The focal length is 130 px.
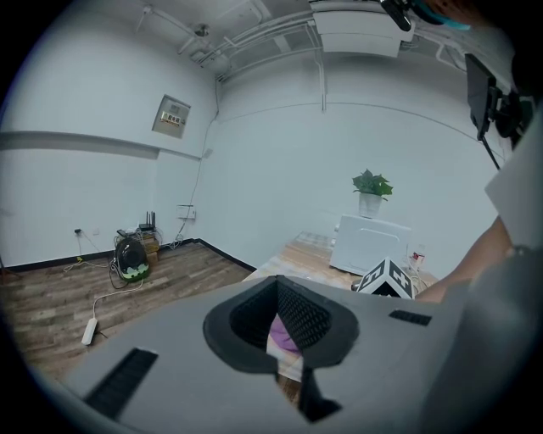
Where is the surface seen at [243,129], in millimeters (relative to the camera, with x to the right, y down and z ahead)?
(-412, -1175, 1540)

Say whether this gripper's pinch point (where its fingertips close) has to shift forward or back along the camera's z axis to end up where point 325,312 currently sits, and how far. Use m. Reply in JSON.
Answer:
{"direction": "back", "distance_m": 0.049}

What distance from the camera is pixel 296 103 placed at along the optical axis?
1198 millimetres

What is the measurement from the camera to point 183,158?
161.7 cm

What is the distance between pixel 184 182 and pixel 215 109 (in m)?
1.364

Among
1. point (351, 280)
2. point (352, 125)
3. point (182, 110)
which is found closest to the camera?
point (351, 280)

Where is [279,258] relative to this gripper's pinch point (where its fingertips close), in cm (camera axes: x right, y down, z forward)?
(2.2, 15.2, 46.6)

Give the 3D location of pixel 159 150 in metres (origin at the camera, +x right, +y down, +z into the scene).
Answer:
(-1.539, -0.879, 1.294)

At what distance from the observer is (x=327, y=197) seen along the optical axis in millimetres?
1159

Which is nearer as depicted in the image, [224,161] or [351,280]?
[351,280]

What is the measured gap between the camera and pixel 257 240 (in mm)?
1546

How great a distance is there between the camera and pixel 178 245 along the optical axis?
1.780m

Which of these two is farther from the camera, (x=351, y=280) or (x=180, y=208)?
(x=180, y=208)

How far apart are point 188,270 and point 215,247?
624 mm

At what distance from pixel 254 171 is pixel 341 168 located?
3.141ft

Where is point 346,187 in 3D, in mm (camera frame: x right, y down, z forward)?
(677, -251, 1078)

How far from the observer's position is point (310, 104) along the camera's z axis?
1.135 metres

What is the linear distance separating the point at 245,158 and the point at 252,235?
3.246 feet

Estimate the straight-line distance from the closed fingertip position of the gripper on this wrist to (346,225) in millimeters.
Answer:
482

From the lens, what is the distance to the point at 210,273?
1.397 m

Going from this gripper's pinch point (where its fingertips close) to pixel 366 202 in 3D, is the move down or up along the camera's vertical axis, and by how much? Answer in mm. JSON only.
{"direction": "up", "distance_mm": 107}

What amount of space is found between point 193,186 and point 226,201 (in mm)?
696

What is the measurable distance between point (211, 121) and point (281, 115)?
4.221ft

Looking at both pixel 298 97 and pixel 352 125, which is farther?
pixel 298 97

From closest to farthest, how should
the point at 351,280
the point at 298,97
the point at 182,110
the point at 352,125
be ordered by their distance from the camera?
the point at 351,280
the point at 352,125
the point at 298,97
the point at 182,110

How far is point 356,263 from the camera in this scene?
469mm

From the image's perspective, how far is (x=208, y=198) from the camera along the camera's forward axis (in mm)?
1913
